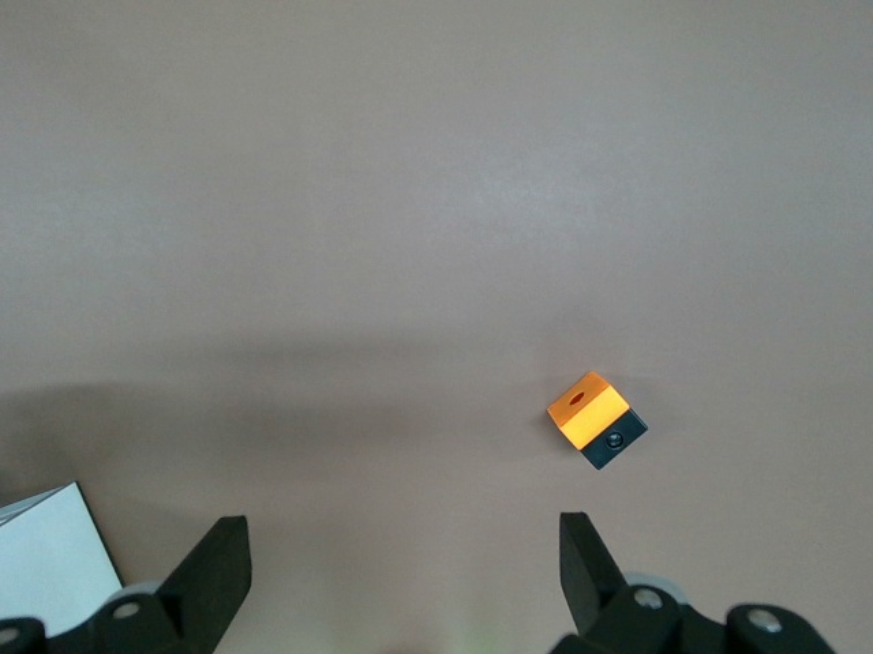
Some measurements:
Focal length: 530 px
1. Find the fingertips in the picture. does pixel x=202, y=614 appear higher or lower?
lower
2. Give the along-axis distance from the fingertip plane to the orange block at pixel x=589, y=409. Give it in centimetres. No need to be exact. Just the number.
38
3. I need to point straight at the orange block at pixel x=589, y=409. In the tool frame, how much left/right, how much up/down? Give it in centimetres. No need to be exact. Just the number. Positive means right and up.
(17, -7)
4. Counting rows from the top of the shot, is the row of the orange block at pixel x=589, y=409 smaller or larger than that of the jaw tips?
smaller
